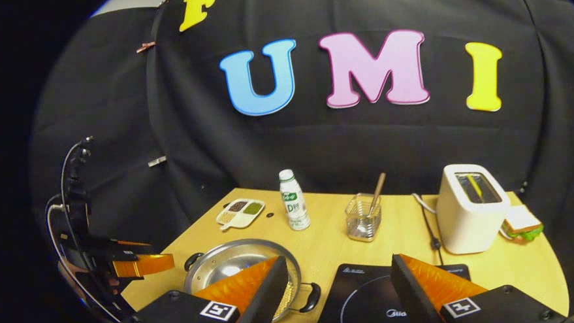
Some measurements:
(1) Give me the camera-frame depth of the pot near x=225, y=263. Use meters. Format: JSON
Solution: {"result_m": 0.439}
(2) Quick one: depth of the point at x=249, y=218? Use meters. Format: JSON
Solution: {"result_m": 0.673}
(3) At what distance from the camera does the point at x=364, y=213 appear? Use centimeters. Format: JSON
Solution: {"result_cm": 50.9}
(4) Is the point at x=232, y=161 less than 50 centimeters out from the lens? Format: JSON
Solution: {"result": false}
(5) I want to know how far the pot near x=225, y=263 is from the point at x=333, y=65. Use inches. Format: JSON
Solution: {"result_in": 30.0}
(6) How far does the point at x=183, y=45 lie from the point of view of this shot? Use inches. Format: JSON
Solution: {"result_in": 29.1}
